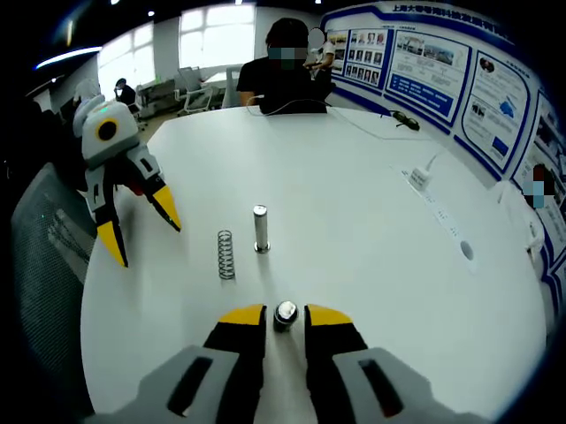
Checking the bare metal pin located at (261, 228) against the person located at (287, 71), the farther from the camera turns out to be the person.
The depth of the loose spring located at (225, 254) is 18.6 cm.
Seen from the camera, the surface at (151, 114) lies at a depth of 290.7 cm.
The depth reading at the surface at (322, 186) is 27.5 cm.
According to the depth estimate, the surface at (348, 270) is 18.3 cm from the camera.
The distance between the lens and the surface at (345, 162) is 33.1 cm.
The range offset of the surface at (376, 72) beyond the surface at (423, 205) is 160.7 cm.
